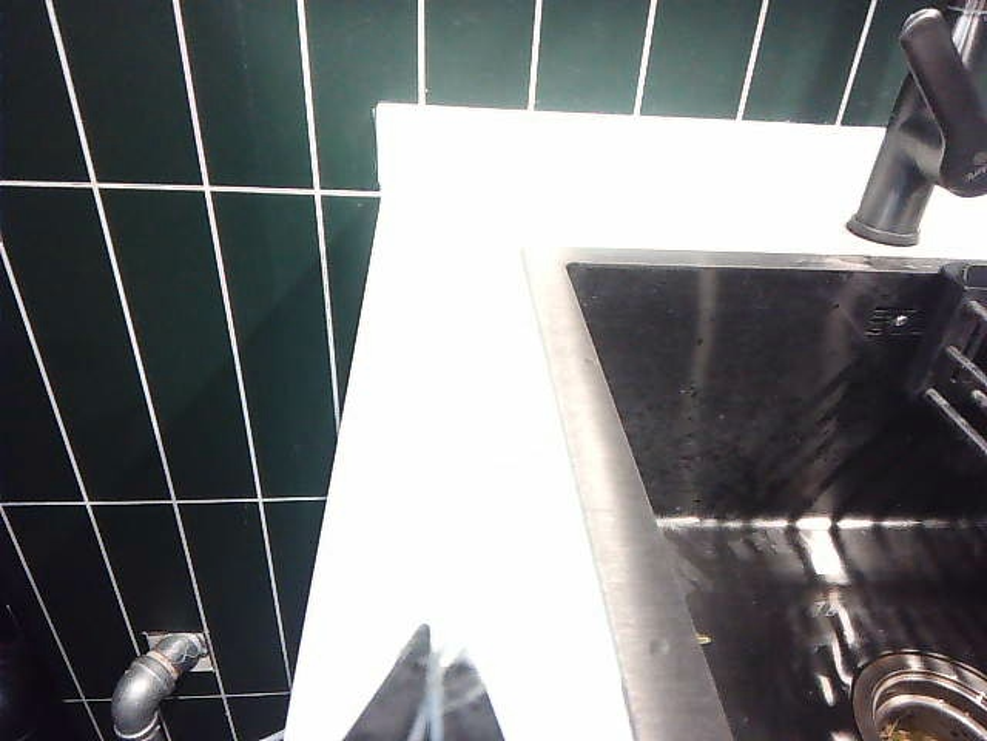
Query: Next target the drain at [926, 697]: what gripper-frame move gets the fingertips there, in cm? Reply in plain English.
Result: Roughly 26 cm to the right, 30 cm down and 21 cm forward.
